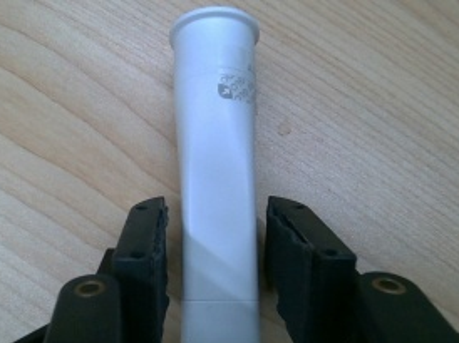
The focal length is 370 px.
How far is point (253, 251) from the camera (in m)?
0.092
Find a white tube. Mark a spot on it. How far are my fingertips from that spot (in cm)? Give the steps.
Where the fingertips would meet: pixel (214, 221), depth: about 11.2 cm
White tube: pixel (216, 168), depth: about 9.3 cm
Ahead = object depth - fingertip depth = 9.3 - 11.2 = -1.9 cm
Right of the fingertips: about -0.1 cm
Down from the fingertips: about -1.5 cm
Straight-line distance = sqrt(ahead^2 + right^2 + down^2) = sqrt((-1.9)^2 + (-0.1)^2 + (-1.5)^2) = 2.4 cm
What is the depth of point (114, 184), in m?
0.115
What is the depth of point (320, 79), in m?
0.122
